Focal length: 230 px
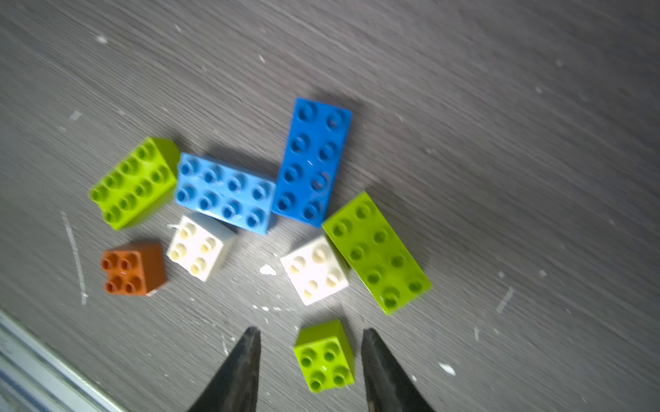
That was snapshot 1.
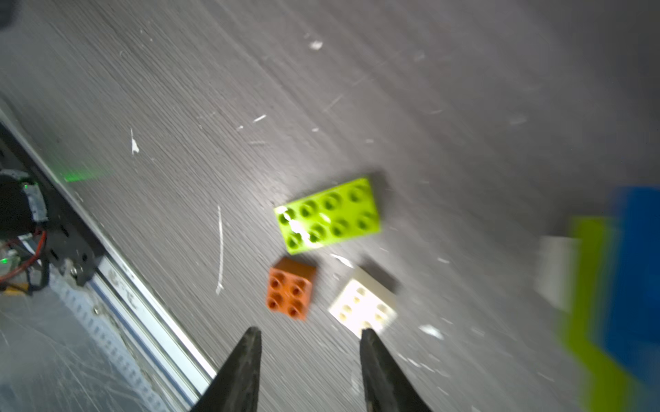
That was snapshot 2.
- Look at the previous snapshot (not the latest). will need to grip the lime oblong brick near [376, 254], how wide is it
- 3 centimetres
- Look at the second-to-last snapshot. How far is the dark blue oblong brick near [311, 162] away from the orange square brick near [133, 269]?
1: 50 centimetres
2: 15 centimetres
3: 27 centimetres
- 2: 15 centimetres
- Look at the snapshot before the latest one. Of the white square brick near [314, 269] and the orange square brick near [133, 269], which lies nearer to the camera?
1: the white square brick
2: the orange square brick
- 1: the white square brick
